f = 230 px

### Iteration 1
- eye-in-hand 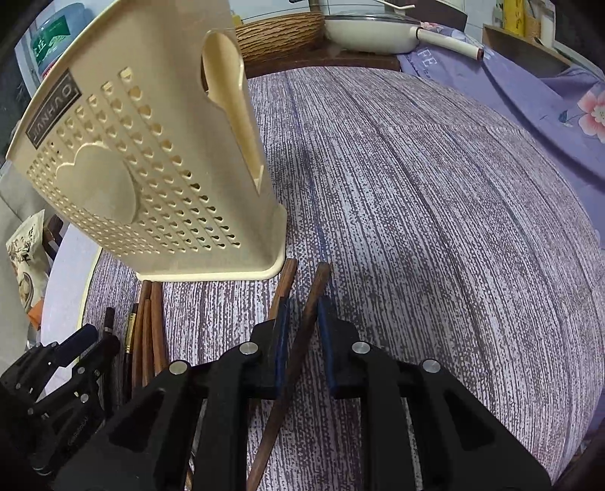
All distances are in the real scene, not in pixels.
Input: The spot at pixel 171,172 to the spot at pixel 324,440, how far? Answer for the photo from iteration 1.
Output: Approximately 139 mm.
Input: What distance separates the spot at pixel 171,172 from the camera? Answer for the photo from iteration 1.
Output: Approximately 71 mm.

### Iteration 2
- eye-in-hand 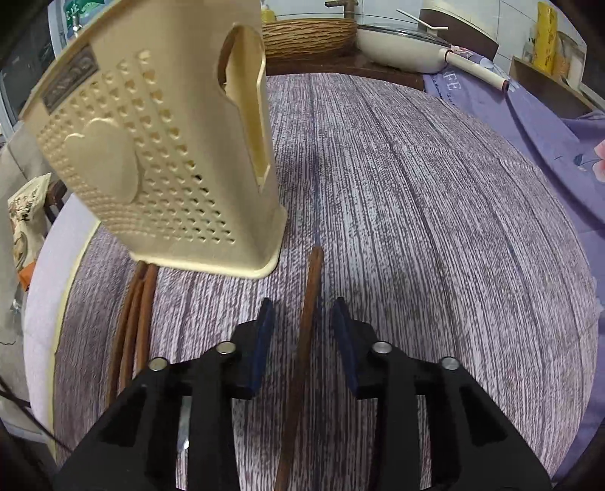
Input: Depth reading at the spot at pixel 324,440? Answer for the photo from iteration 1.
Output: Approximately 86 mm.
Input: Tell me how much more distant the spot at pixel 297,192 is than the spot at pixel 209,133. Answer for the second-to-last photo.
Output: Approximately 117 mm.
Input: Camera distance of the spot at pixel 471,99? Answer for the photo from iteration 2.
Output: Approximately 373 mm.
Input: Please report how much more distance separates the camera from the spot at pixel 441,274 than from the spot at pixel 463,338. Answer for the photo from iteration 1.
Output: Approximately 24 mm.
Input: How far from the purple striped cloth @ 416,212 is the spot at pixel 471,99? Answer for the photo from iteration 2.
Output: Approximately 509 mm.
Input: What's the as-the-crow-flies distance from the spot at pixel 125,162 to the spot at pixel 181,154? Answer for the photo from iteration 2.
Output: Approximately 30 mm.
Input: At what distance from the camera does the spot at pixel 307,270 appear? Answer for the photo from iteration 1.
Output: Approximately 142 mm.
